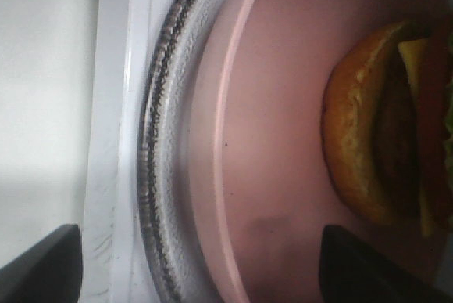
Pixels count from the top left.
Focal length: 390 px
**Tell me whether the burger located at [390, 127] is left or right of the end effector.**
right

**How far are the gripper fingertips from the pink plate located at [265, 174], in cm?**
6.6 cm

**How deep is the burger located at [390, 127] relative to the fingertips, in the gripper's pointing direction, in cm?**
7.4 cm

